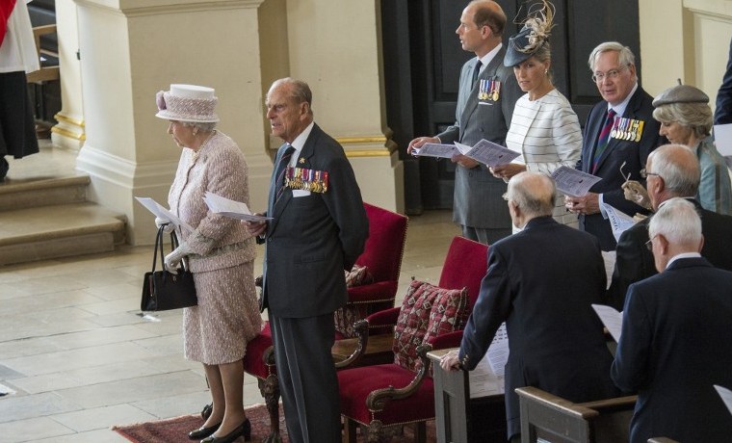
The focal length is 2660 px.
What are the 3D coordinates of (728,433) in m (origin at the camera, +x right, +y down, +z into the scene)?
(1.05, 0.61, 7.66)

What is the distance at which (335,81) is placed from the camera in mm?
21750

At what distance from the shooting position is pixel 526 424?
8.73 meters

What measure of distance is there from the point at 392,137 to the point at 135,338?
7025 mm

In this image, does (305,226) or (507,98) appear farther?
(507,98)

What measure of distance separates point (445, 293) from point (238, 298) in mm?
1311

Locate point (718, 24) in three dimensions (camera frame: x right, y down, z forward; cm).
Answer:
(208, -116, 1567)

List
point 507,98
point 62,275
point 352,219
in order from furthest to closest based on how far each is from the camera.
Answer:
point 62,275 → point 507,98 → point 352,219

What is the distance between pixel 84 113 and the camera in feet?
77.8

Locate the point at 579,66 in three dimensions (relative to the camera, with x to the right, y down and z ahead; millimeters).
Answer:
(1570, -1138, 19562)

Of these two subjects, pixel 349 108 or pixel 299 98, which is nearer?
pixel 299 98

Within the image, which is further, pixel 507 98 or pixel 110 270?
pixel 110 270

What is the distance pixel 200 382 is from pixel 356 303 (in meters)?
2.00

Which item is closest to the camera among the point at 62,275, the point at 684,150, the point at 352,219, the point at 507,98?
the point at 684,150

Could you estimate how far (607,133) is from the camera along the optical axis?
37.0ft

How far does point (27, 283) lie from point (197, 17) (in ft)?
10.0

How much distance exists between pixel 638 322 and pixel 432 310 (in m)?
3.47

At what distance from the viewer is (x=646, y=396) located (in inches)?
307

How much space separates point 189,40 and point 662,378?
13.6 meters

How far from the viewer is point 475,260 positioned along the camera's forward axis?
1099 centimetres

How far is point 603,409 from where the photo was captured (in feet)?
28.0

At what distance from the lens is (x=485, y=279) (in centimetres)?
887

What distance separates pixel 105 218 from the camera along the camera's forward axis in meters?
21.0
